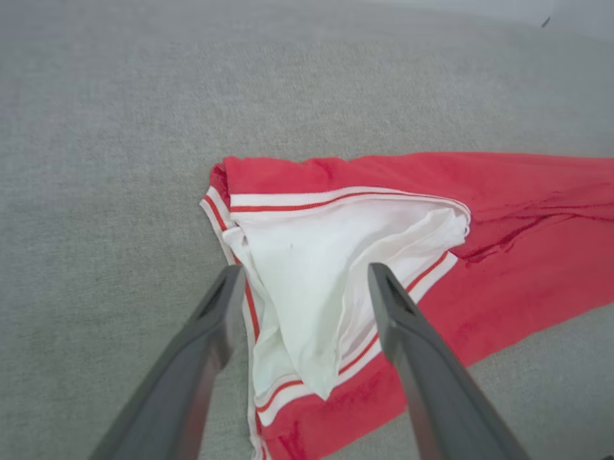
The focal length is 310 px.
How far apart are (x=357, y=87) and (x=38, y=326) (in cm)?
30.1

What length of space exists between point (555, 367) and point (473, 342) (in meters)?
0.074

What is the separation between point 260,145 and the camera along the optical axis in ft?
0.815

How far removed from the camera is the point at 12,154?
21.5cm

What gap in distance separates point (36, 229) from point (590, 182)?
445 millimetres

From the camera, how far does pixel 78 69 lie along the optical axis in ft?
0.823

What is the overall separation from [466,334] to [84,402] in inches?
9.71

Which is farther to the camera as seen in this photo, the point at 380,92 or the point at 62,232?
the point at 380,92

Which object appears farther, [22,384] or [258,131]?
[258,131]

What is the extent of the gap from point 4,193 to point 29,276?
6.5 cm

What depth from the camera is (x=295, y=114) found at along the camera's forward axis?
0.266 metres

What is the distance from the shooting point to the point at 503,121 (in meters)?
0.293

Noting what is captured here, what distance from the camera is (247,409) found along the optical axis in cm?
19.0

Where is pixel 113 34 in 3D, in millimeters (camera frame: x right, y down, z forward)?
(-176, -178, 272)

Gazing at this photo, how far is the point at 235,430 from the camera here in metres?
0.187

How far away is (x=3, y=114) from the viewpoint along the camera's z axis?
226mm

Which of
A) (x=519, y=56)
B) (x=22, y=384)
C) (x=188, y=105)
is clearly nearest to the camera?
(x=22, y=384)

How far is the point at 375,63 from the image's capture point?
11.91 inches

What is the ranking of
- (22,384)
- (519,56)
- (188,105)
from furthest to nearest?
1. (519,56)
2. (188,105)
3. (22,384)

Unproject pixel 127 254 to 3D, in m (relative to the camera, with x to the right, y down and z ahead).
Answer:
(-0.118, 0.016, 0.204)

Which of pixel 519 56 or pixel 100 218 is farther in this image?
pixel 519 56

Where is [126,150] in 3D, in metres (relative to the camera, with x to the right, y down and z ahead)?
(-0.134, -0.059, 0.229)

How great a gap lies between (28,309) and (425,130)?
32.1 cm
